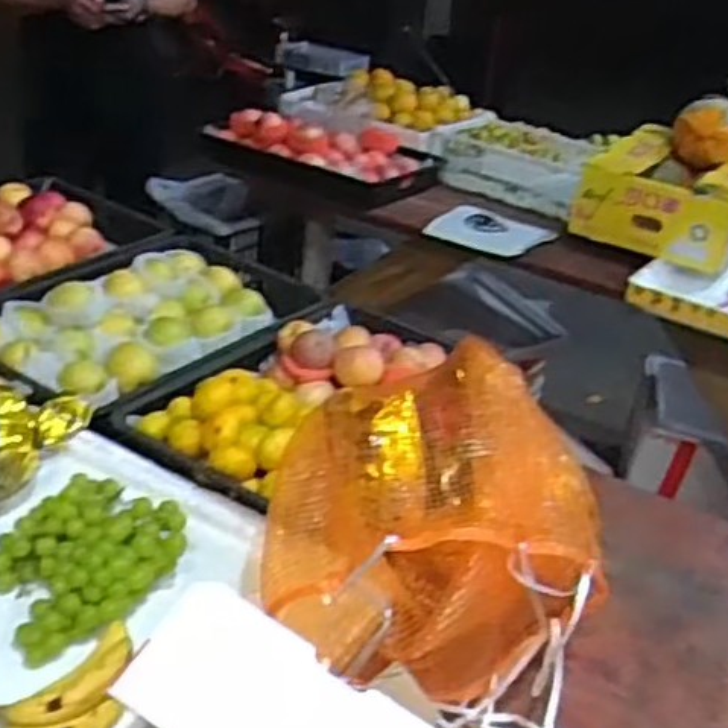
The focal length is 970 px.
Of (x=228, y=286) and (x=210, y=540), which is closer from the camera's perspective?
(x=210, y=540)

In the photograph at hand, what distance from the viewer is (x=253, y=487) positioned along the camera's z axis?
1.216 metres

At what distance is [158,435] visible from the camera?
128.7 cm

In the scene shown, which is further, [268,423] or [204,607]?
[268,423]

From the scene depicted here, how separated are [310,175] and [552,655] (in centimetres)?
174.7

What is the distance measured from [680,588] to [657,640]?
0.129 metres

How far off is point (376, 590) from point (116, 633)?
10.63 inches

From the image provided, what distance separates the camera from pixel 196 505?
1209 mm

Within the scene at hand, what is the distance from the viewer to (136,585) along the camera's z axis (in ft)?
3.317

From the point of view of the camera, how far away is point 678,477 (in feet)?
7.851

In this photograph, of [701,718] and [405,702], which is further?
[701,718]

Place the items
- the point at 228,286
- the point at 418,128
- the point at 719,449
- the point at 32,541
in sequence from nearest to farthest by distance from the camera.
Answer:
1. the point at 32,541
2. the point at 228,286
3. the point at 719,449
4. the point at 418,128

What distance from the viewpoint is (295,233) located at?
9.179 ft

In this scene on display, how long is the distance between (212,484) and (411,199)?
1.480 meters

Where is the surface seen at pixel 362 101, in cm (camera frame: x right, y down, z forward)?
(-0.4, -70.6, 264.7)

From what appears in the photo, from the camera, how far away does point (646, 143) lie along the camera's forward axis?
89.54 inches

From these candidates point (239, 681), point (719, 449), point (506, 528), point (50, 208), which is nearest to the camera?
point (239, 681)

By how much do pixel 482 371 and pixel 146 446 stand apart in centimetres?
46.0

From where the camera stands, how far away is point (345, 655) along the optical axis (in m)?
0.999

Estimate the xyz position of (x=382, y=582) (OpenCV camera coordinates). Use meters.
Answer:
(0.018, 0.222, 0.978)

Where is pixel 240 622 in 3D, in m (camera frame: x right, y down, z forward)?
(-0.111, 0.233, 0.866)

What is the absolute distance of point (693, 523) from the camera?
4.288 ft

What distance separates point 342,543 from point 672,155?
1701 millimetres
